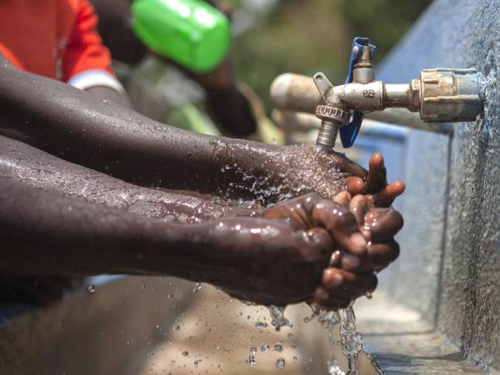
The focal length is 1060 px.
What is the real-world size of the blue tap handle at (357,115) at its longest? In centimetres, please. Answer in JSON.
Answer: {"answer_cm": 8.5}
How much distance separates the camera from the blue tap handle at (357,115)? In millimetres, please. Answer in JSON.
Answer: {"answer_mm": 815}
